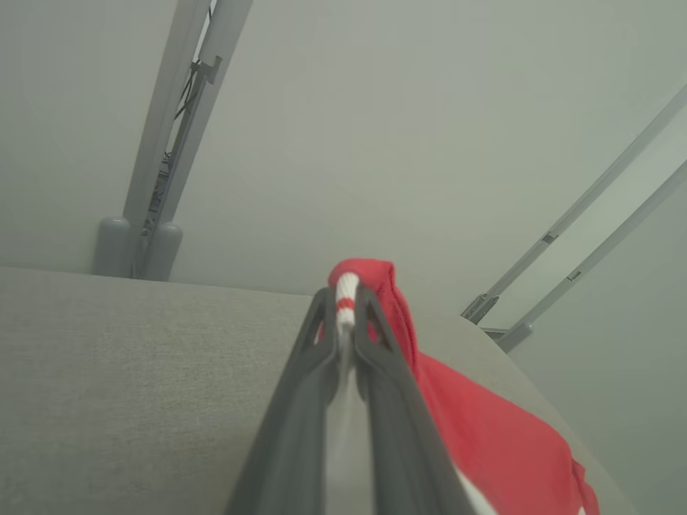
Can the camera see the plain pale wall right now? yes
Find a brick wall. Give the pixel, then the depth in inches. not in the image
